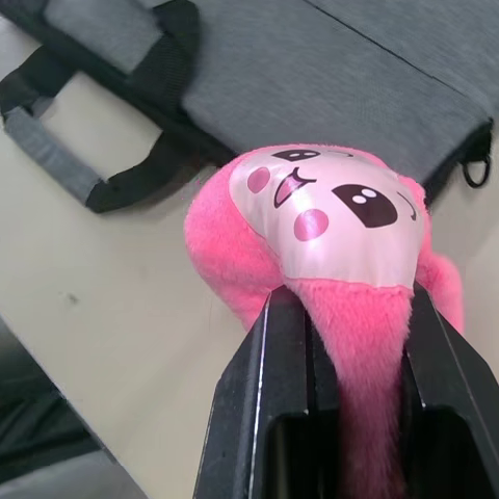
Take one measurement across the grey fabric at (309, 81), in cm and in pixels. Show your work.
True size ≈ 13.2 cm
Edges: (200, 64), (481, 110)
Apparent size = √((481 − 200)² + (110 − 64)²) = 285 px
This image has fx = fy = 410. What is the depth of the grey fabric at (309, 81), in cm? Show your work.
Depth = focal length × true size ÷ apparent size = 410 × 13.2 ÷ 285 = 19.0 cm
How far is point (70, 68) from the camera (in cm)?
26.0
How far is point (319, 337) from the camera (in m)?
0.06
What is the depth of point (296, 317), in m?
0.07
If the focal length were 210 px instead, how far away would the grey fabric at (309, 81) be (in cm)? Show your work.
Depth = focal length × true size ÷ apparent size = 210 × 13.2 ÷ 285 = 9.7 cm
